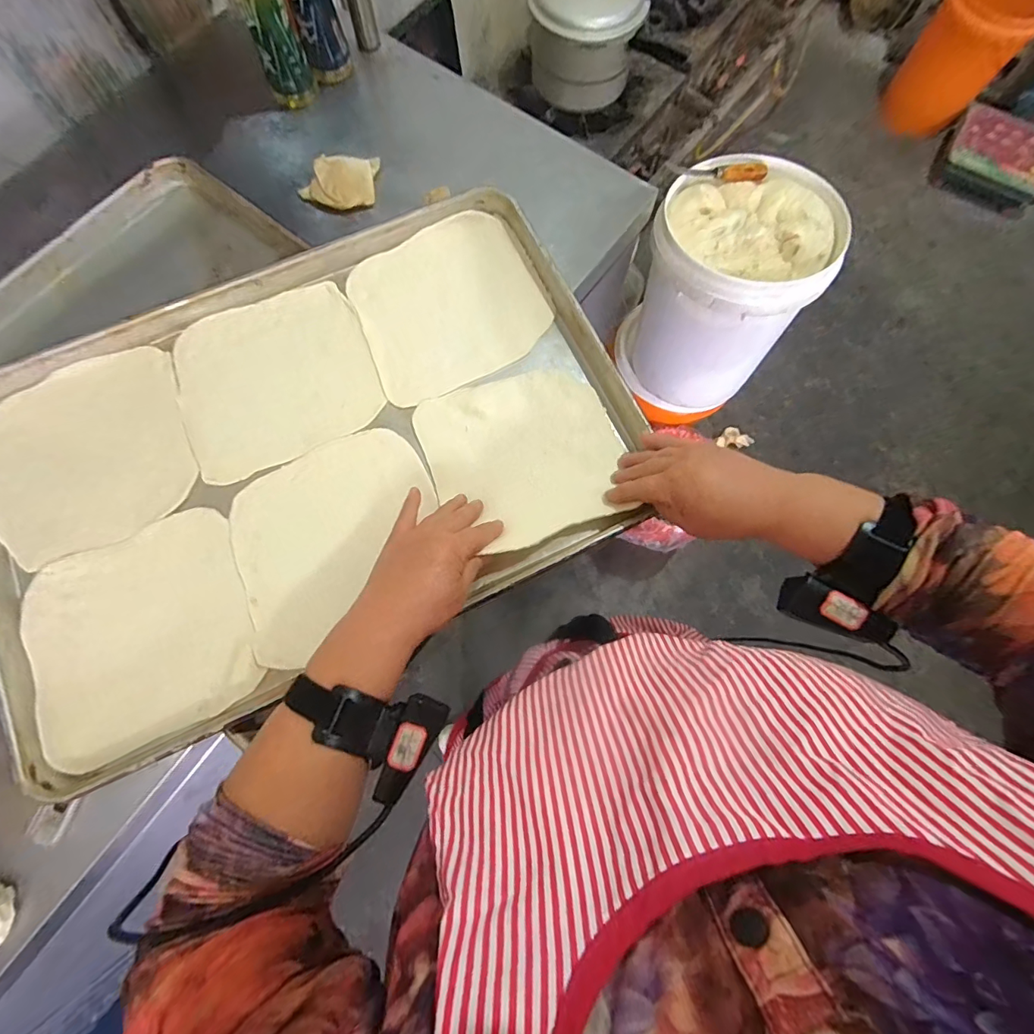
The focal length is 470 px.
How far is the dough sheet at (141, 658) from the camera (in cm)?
42.5
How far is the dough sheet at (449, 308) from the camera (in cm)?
50.7
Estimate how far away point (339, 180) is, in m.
0.679
